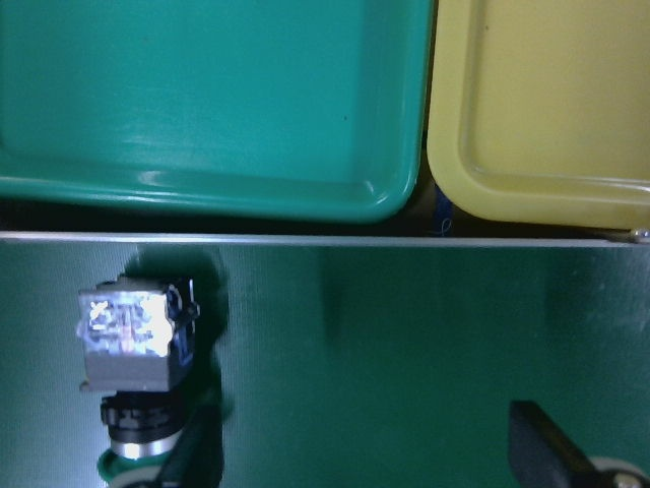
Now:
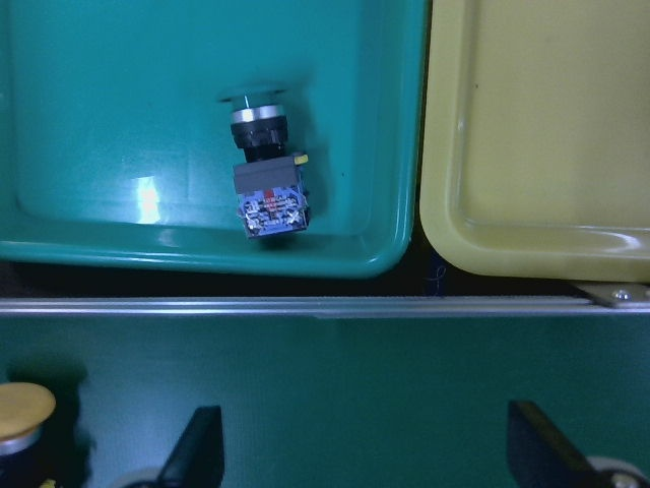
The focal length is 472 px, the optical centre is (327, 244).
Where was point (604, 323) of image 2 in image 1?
[624, 260]
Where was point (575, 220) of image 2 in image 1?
[588, 171]
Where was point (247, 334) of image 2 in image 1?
[239, 267]
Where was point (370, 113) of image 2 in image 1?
[376, 53]
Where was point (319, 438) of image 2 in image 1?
[314, 383]
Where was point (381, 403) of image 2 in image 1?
[382, 344]
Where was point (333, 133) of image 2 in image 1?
[337, 74]
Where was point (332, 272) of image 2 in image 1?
[332, 216]
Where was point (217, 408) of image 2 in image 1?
on the gripper
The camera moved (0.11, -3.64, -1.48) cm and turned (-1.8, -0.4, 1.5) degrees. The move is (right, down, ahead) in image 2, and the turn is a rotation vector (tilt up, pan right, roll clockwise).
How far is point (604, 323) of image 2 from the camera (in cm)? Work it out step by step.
Match in image 1: (624, 260)
Lens distortion: small
Corrected for the turn = (624, 260) rotated by (1.8, 0.4, -1.5) degrees = (629, 237)
Shift in y = 237 - 323 = -86 px
Pixels from centre = 237 - 244 = -7 px
Depth = (focal length * move down - pixels from centre * move ahead) / shift = (472 * (-3.64) - (-7) * (-1.48)) / (-86) = (-1718.08 - 10.36) / (-86) = -1728.44 / (-86) = 20.1 cm
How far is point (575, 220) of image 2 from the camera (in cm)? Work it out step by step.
Match in image 1: (588, 171)
Lens distortion: small
Corrected for the turn = (588, 171) rotated by (1.8, 0.4, -1.5) degrees = (592, 148)
Shift in y = 148 - 220 = -72 px
Pixels from centre = 148 - 244 = -96 px
Depth = (focal length * move down - pixels from centre * move ahead) / shift = (472 * (-3.64) - (-96) * (-1.48)) / (-72) = (-1718.08 - 142.08) / (-72) = -1860.16 / (-72) = 25.8 cm
